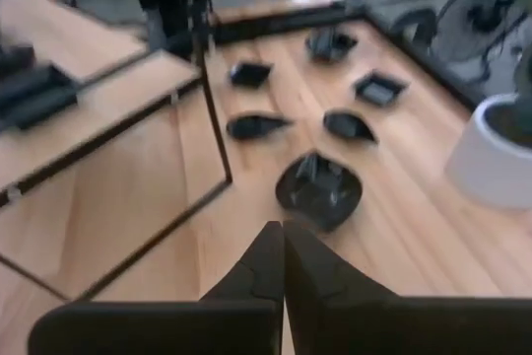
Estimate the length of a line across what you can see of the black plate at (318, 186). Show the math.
True span ~ 8.2 cm
Opposite edges: (284, 173), (354, 209)
Span in the image = sqrt((354 - 284)**2 + (209 - 173)**2) = 79 px
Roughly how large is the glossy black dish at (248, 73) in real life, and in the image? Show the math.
True span ~ 6.3 cm
Opposite edges: (230, 73), (268, 76)
Span in the image = sqrt((268 - 230)**2 + (76 - 73)**2) = 38 px
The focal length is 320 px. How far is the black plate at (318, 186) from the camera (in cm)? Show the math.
Depth = focal length * true span / span in the image = 320 * 8.2 / 79 = 33.2 cm
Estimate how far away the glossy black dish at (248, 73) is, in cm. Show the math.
Depth = focal length * true span / span in the image = 320 * 6.3 / 38 = 53.1 cm
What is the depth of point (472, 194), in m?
0.330
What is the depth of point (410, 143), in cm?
39.8
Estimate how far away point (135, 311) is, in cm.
3.4
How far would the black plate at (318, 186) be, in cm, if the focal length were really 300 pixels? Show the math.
Depth = focal length * true span / span in the image = 300 * 8.2 / 79 = 31.1 cm
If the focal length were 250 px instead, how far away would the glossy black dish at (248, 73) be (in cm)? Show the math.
Depth = focal length * true span / span in the image = 250 * 6.3 / 38 = 41.4 cm
